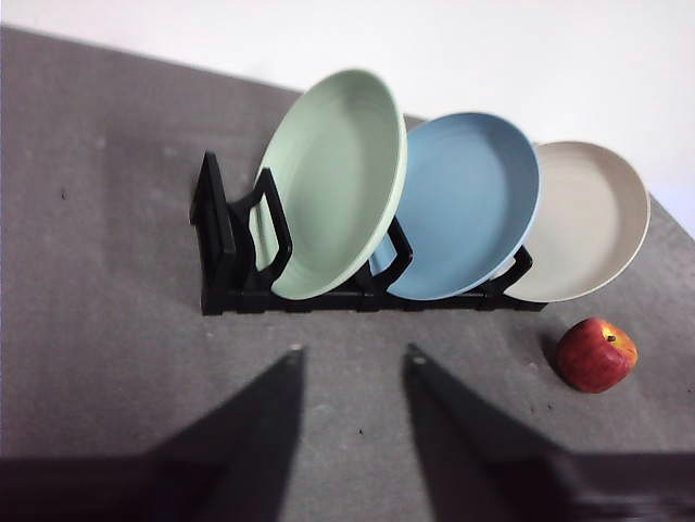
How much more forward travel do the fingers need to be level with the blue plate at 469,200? 365 millimeters from the fingertips.
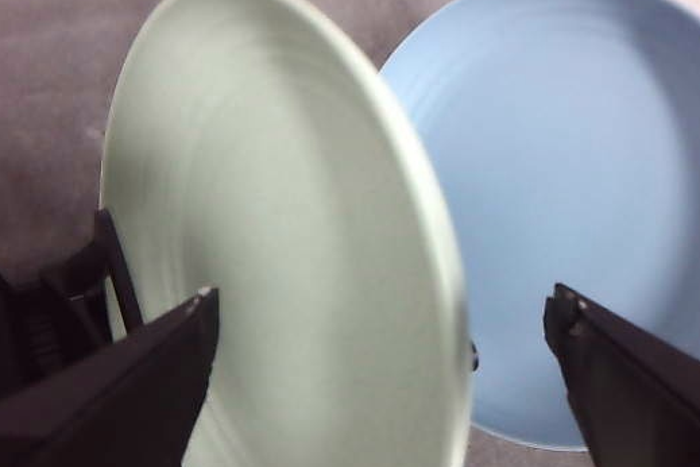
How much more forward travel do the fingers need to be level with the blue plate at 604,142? 144 millimeters from the fingertips.
